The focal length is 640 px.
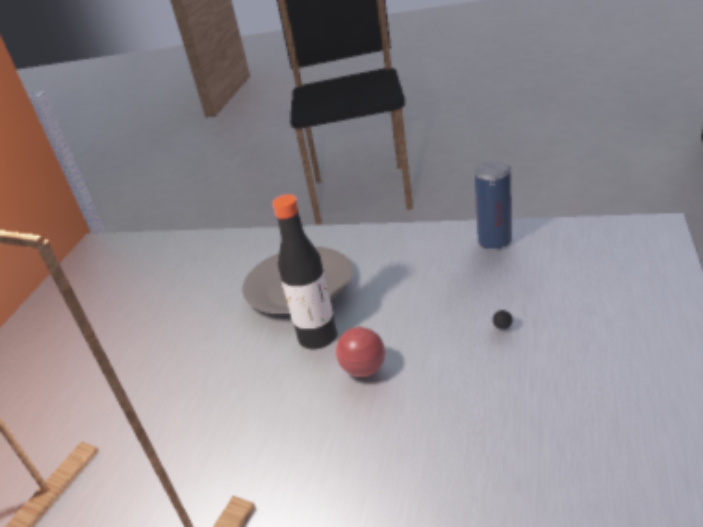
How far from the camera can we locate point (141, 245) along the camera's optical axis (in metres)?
1.27

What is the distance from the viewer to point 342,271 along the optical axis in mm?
1058

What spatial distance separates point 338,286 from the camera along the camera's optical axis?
1027 millimetres

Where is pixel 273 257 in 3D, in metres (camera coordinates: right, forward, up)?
(-0.137, 1.116, 0.011)

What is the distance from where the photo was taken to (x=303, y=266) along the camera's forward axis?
0.85 meters

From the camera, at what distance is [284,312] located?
980mm

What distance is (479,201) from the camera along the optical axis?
1.03m

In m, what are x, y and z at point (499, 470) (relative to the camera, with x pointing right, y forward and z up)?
(0.162, 0.721, -0.229)

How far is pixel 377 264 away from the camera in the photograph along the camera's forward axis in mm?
1086

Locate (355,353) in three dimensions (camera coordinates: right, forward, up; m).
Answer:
(0.003, 0.832, -0.117)

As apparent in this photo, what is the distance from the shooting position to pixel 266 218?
2.85 metres

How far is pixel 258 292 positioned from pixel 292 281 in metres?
0.20

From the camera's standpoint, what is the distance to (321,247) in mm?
1114
